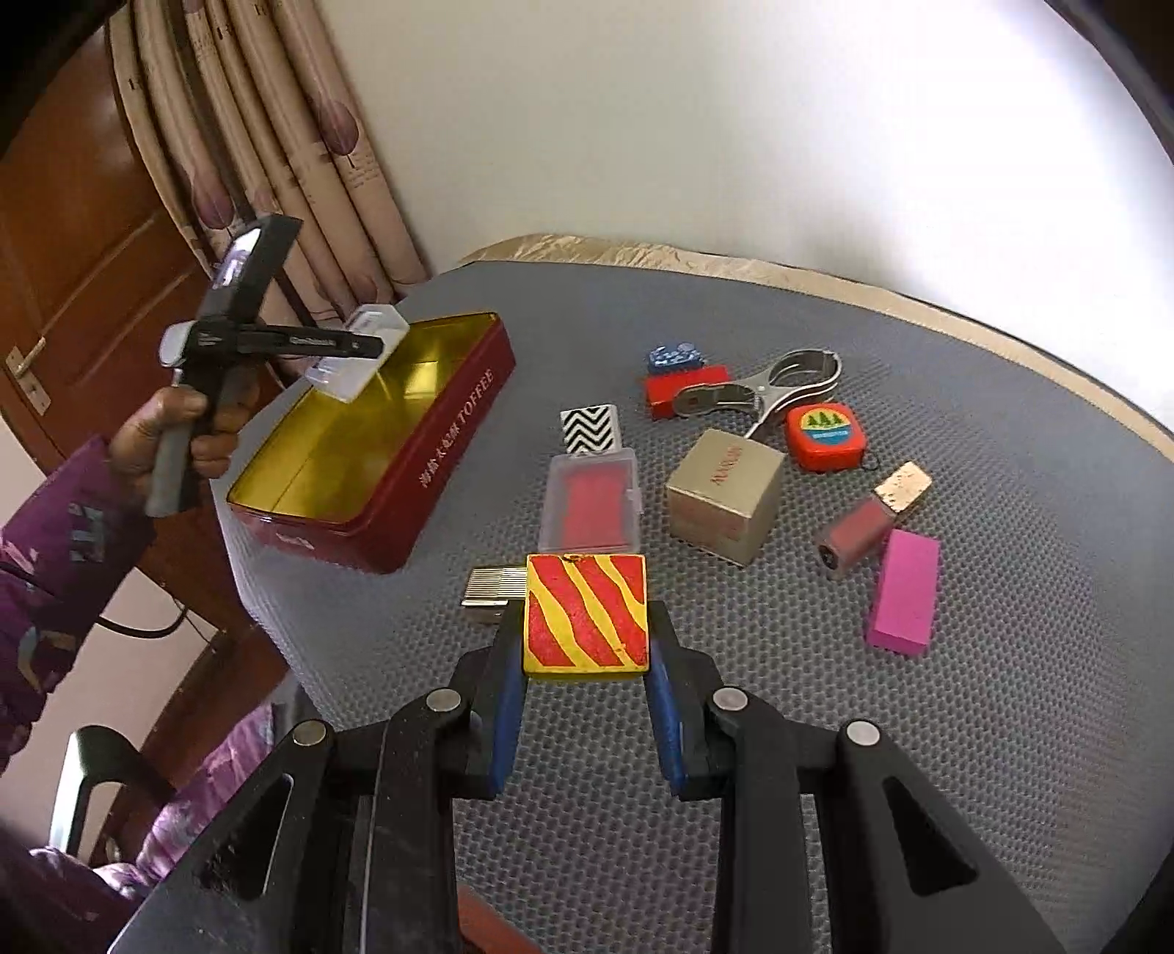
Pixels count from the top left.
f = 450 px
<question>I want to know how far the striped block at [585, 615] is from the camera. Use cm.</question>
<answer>9.9 cm.</answer>
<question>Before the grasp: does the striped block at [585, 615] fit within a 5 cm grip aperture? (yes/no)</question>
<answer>Yes.</answer>
